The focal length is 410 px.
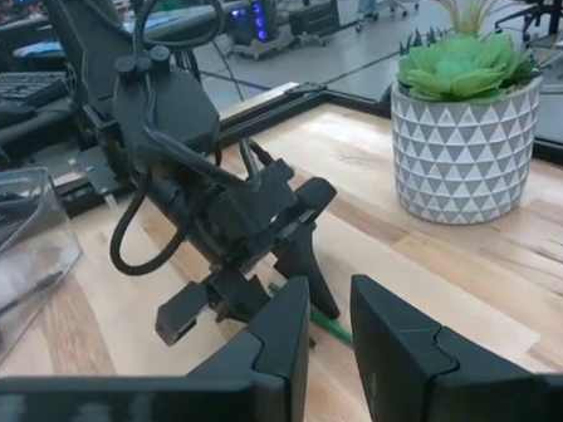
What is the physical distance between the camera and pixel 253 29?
15.478 feet

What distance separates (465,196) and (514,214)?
66mm

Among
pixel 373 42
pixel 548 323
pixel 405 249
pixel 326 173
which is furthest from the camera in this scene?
pixel 373 42

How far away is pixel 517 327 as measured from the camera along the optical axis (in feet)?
0.972

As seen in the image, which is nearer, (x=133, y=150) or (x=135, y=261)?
(x=133, y=150)

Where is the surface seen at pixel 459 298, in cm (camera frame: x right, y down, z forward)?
(14.6, 7.2, 32.9)

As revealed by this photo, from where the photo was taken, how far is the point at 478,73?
32.5 centimetres

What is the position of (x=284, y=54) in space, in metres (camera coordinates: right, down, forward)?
(0.040, -1.807, 4.749)

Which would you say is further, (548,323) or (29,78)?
(29,78)

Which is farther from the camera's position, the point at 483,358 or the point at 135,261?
the point at 135,261

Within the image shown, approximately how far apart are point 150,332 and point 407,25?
16.718 ft

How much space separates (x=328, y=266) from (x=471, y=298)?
0.130 metres

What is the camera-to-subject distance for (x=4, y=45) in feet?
10.226

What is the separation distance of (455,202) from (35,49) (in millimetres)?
1236

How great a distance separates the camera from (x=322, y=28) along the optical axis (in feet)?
15.909

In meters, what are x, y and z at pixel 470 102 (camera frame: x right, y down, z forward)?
(0.155, -0.089, 0.331)

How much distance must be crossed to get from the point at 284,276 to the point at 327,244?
0.272 feet

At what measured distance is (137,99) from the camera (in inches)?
10.09

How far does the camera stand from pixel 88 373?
0.345 metres

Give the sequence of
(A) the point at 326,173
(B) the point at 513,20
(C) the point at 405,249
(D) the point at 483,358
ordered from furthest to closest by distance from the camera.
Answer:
(B) the point at 513,20, (A) the point at 326,173, (C) the point at 405,249, (D) the point at 483,358

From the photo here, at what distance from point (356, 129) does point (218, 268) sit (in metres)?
0.405

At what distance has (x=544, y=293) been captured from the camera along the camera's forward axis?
316 millimetres

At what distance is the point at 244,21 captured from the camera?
15.525 ft
